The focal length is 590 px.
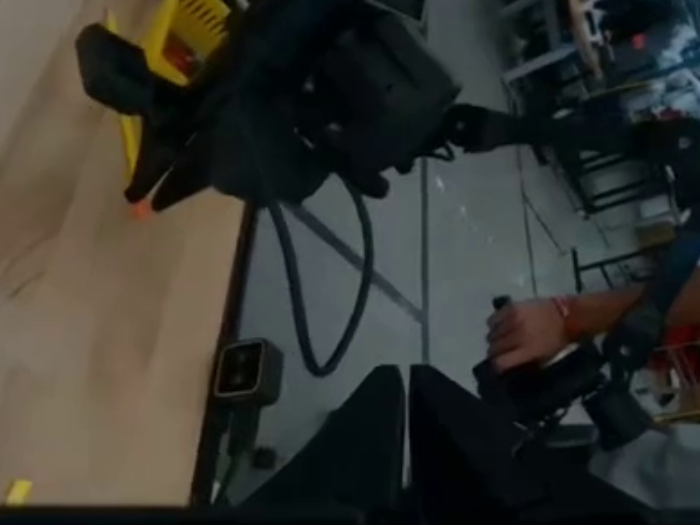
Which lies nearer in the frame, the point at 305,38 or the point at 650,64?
the point at 305,38

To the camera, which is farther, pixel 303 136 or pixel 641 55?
pixel 641 55

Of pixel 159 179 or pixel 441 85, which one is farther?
pixel 159 179

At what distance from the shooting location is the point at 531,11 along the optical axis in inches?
198.42

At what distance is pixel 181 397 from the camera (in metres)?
0.438

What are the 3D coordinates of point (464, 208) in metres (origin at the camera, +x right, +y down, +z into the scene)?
(0.695, -0.325, 3.563)

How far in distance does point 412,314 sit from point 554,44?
340.4 cm

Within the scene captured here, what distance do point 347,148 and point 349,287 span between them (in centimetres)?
190.5

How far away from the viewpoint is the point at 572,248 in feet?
17.653

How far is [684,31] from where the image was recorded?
4583 millimetres

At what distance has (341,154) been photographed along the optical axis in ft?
1.200

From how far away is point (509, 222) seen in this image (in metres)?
4.279

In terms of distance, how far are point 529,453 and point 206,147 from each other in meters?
0.344

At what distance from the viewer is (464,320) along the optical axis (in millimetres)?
3110

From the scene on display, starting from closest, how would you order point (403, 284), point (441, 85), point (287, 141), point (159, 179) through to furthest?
1. point (441, 85)
2. point (287, 141)
3. point (159, 179)
4. point (403, 284)

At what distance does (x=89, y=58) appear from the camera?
0.334 meters

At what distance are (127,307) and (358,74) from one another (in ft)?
0.759

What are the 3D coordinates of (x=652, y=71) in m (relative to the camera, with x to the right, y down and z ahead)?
(2.413, -1.524, 4.688)

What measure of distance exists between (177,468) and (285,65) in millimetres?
287

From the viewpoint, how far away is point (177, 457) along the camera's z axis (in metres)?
0.419

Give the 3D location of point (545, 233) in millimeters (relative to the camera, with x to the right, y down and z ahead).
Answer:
(1665, -242, 4967)

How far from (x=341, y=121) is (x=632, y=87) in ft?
16.965

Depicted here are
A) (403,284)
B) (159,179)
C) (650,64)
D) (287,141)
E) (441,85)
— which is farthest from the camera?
(650,64)
